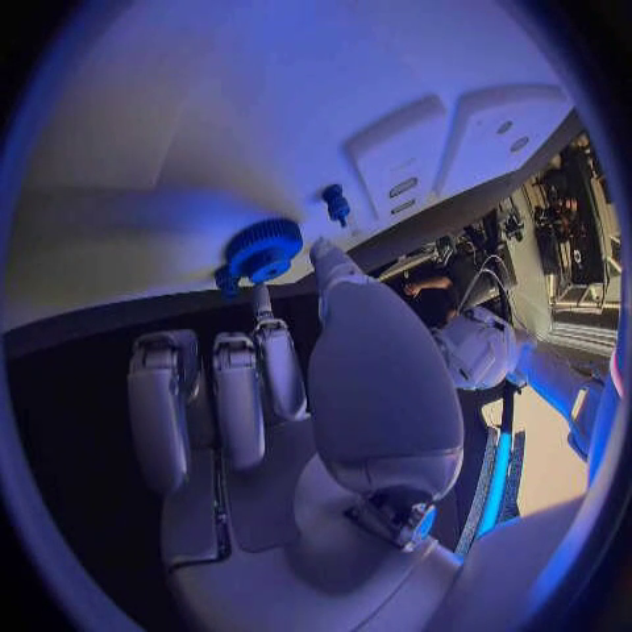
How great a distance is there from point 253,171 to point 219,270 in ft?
0.300

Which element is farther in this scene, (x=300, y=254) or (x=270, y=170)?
(x=300, y=254)

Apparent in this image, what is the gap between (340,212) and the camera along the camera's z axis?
0.103 m

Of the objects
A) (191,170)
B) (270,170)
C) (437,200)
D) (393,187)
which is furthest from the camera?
(437,200)

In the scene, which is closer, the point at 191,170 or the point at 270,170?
the point at 191,170

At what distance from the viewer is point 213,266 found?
0.129 meters

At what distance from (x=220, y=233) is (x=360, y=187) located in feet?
0.313

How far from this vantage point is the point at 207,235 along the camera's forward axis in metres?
0.090

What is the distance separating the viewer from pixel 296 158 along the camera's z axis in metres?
0.069

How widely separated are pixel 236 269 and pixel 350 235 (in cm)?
13.3

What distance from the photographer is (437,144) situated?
0.070 m

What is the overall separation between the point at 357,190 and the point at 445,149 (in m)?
0.066

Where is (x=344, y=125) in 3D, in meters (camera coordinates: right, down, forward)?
(0.014, -0.065, 0.058)

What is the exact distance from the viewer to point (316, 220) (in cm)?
13.5

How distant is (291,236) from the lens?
120 mm

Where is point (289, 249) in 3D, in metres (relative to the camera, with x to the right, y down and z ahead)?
(-0.017, -0.040, 0.129)

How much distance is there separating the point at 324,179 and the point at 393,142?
0.135 feet

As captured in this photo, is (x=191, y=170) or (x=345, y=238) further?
(x=345, y=238)

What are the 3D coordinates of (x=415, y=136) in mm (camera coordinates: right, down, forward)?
(52, -72, 62)

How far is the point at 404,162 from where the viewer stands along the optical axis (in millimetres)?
81

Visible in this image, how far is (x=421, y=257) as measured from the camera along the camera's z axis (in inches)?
51.06

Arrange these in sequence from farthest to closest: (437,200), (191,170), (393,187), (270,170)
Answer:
(437,200)
(393,187)
(270,170)
(191,170)

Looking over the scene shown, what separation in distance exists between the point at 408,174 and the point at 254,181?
9.8 cm
